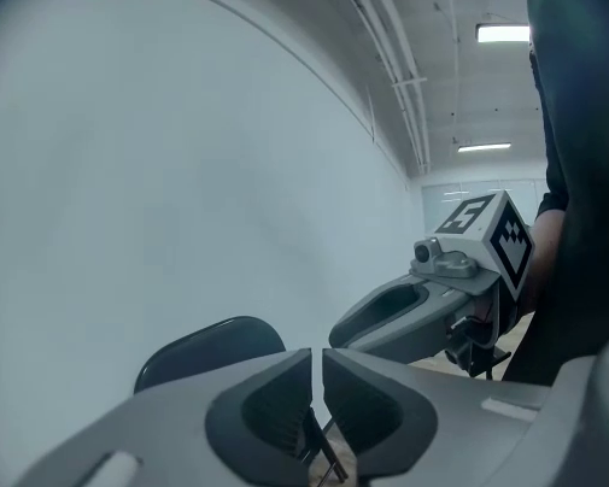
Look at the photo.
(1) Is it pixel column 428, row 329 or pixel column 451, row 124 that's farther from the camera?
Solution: pixel column 451, row 124
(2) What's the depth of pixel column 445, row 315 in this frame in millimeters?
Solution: 107
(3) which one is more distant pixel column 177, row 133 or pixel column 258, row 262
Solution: pixel column 258, row 262
